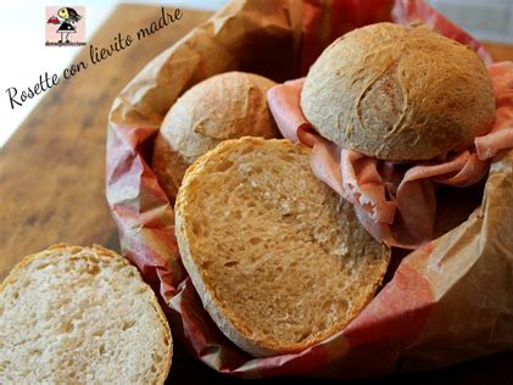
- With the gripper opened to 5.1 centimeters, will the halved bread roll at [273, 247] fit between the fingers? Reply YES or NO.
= NO
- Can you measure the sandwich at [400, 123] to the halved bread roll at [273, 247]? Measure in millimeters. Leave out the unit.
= 83
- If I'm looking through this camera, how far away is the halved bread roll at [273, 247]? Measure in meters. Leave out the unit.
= 0.505
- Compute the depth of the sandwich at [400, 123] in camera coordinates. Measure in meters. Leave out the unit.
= 0.489
